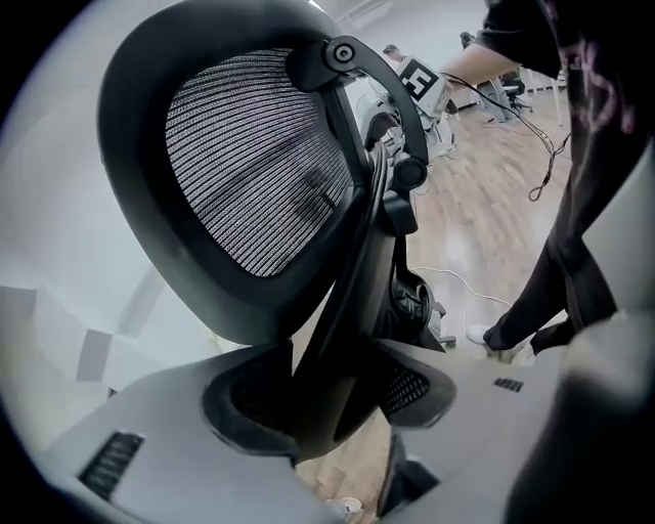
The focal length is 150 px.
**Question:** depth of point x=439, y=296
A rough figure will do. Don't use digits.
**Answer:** nine hundred three millimetres

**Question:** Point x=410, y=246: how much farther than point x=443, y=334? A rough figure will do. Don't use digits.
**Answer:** five hundred five millimetres

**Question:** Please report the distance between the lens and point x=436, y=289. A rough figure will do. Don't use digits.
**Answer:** nine hundred forty-two millimetres

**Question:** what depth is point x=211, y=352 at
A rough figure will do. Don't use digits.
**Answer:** one thousand ninety-six millimetres

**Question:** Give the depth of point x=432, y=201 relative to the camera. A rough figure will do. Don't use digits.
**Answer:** one thousand three hundred seventy millimetres

